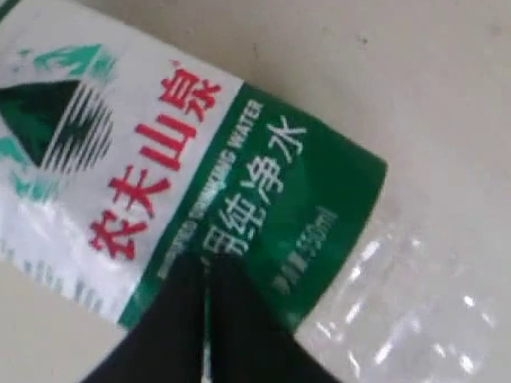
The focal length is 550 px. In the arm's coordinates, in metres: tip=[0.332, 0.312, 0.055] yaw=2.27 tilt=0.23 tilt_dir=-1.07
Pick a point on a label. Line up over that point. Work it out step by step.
Label: pixel (99, 154)
Where the gripper would land: (241, 213)
Offset right in the image ≈ -0.023 m
Offset up in the image ≈ 0.030 m
Image right, in the arm's axes = (cos(yaw), sin(yaw)) = (cos(2.27), sin(2.27)) = (-0.644, 0.765)
Image up, in the arm's axes = (-sin(yaw), cos(yaw)) = (-0.765, -0.644)
Move = offset right · image right + offset up · image up = -0.023 · (-0.644, 0.765) + 0.030 · (-0.765, -0.644) = (-0.008, -0.037) m
Target = tip + move = (0.332, 0.312) + (-0.008, -0.037) = (0.324, 0.275) m
Distance to move = √((-0.008)² + (-0.037)²) = 0.038 m
Lined up before the move (within 0.02 m)? 0.038 ≥ 0.02, so no
